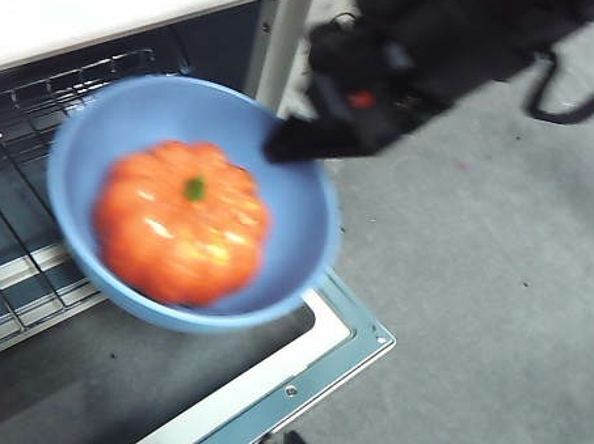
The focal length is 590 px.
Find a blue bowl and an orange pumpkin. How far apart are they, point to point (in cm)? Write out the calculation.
Blue bowl: pixel (142, 111), depth ≈ 32.4 cm
Orange pumpkin: pixel (182, 219), depth ≈ 29.7 cm
Gap across the image ≈ 6.7 cm
Depth gap = 32.4 − 29.7 = 2.7 cm
Distance = √(gap across the image² + depth gap²) = √(6.7² + 2.7²) = 7.2 cm
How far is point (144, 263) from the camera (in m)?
0.290
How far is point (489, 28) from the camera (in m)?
0.241
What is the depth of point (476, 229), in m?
0.531
